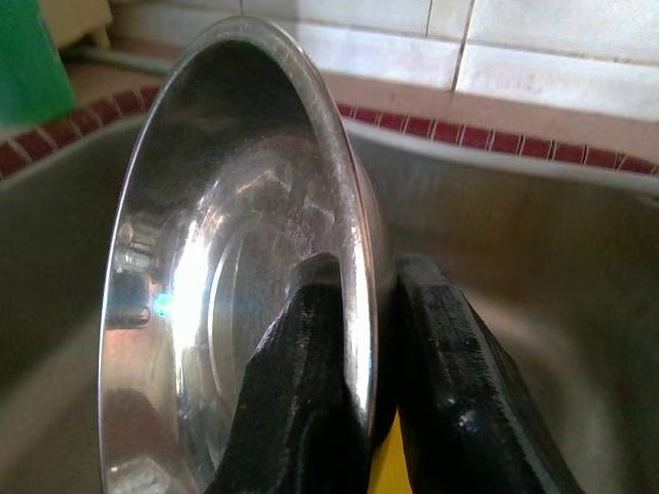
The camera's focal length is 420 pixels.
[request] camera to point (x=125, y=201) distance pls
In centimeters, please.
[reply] roughly 17.5 centimeters
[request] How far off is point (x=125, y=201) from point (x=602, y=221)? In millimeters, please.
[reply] roughly 259 millimeters
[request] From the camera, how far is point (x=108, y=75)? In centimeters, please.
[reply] roughly 32.2 centimeters
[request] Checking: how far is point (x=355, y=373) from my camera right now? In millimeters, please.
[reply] roughly 62 millimeters
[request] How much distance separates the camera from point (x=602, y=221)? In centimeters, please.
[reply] roughly 24.4 centimeters
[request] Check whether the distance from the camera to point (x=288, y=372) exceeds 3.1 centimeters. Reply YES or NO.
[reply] YES
